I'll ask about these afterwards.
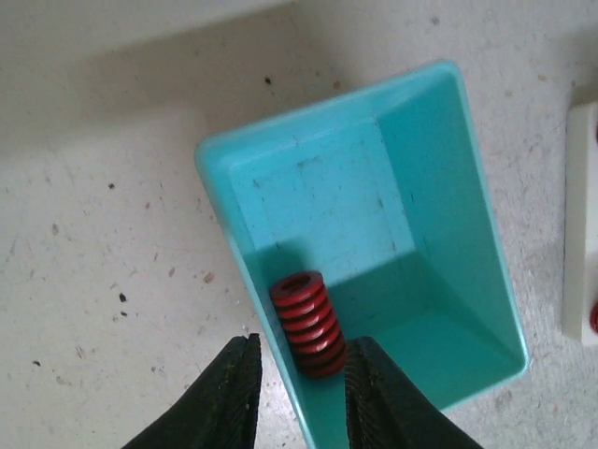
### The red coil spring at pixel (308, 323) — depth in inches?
7.2

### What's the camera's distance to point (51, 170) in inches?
7.2

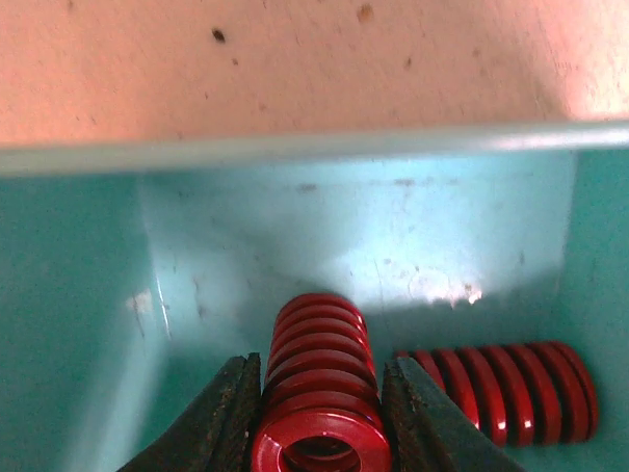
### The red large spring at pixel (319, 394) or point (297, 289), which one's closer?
red large spring at pixel (319, 394)

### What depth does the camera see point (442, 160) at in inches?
4.5

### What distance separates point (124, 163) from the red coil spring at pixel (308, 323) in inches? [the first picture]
4.9

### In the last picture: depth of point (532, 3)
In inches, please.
4.1

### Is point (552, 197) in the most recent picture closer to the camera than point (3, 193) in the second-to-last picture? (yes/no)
Yes.

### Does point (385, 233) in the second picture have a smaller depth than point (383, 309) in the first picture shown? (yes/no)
Yes.

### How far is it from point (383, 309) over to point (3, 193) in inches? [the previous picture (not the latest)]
8.4

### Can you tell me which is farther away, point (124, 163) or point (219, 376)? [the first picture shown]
point (124, 163)

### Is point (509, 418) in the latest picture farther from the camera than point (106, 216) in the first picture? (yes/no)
No.

